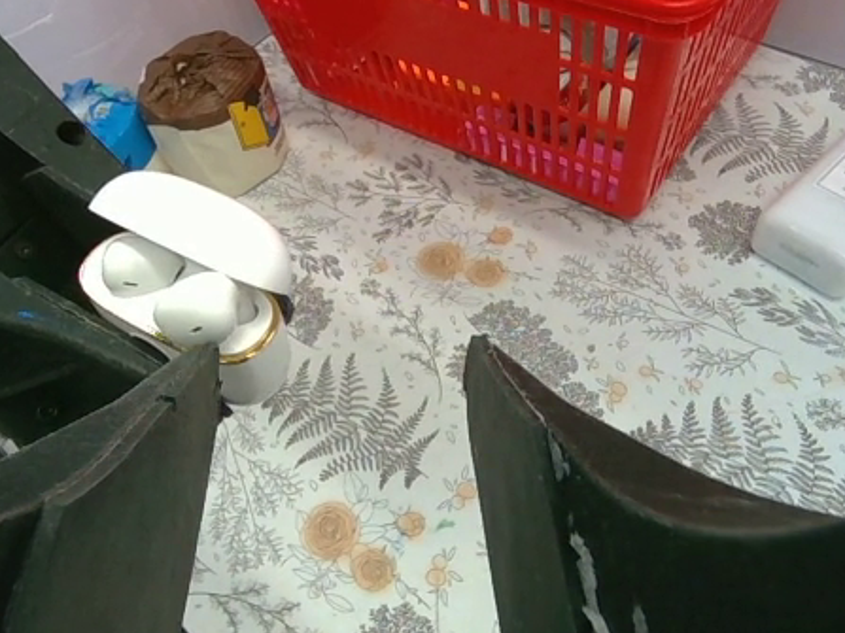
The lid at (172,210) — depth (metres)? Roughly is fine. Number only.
0.16
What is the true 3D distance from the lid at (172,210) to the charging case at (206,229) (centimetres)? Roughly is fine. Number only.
1
